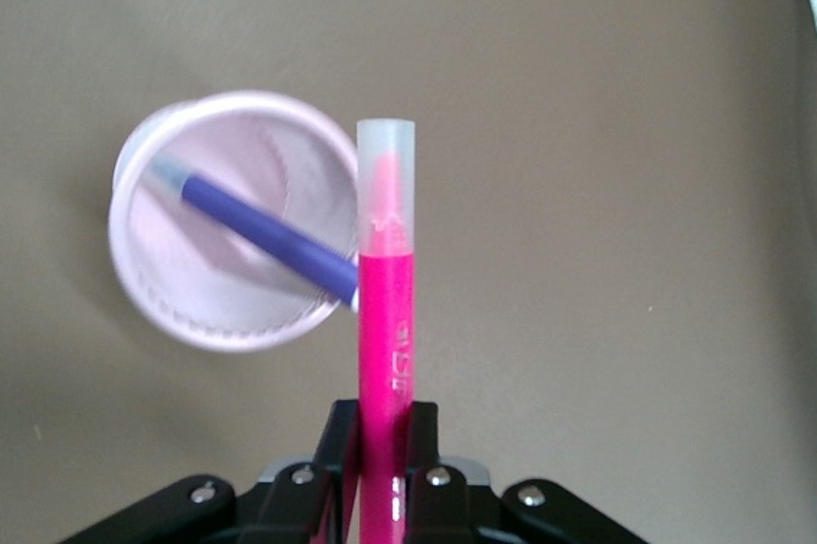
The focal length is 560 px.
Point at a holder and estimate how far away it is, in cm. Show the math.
Pixel: (163, 304)
Endpoints: (233, 92), (233, 351)
Apparent span = 351 − 92 = 259 px
Physical span ≈ 9.1 cm
Distance from the camera = focal length × physical span / apparent span = 560 × 9.1 / 259 = 19.7 cm
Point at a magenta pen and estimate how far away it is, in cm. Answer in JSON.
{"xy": [387, 318], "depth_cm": 14.0}
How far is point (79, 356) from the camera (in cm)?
26.3
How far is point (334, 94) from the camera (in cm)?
30.3
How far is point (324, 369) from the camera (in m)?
0.33
